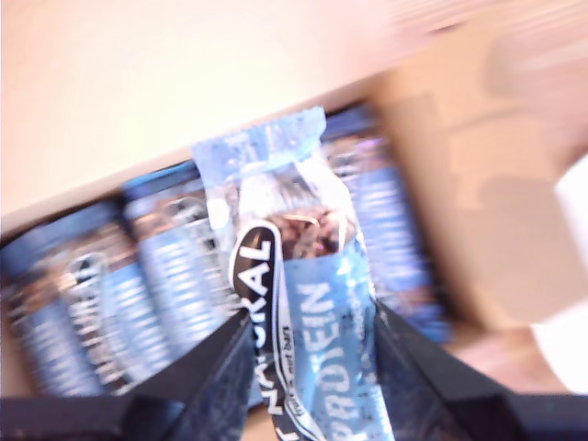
Let me know the depth of the point at (x=50, y=20).
[A] 16.9 cm [B] 67.9 cm [C] 8.4 cm [D] 33.9 cm
-> [A] 16.9 cm
Which one is closer to the lens, the point at (x=26, y=35) or the point at (x=368, y=389), in this image?
[A] the point at (x=368, y=389) [B] the point at (x=26, y=35)
-> [A] the point at (x=368, y=389)
How far off is the point at (x=10, y=81) from the point at (x=368, y=389)?
[A] 18.3 cm [B] 10.1 cm
-> [A] 18.3 cm
Which is farther from the spot the photo was taken from, the point at (x=260, y=378) or the point at (x=105, y=203)?
[A] the point at (x=260, y=378) [B] the point at (x=105, y=203)
-> [B] the point at (x=105, y=203)
What depth would a depth sensor at the camera report for the point at (x=393, y=363)?
[A] 10.0 cm [B] 20.0 cm
-> [A] 10.0 cm
quick q: the point at (x=10, y=81) under 34 cm from the cam?
[A] Yes [B] No
-> [A] Yes
Checking: how far is the point at (x=50, y=20) from the point at (x=393, y=363)?
[A] 3.8 cm [B] 8.4 cm [C] 1.7 cm [D] 18.4 cm
-> [D] 18.4 cm
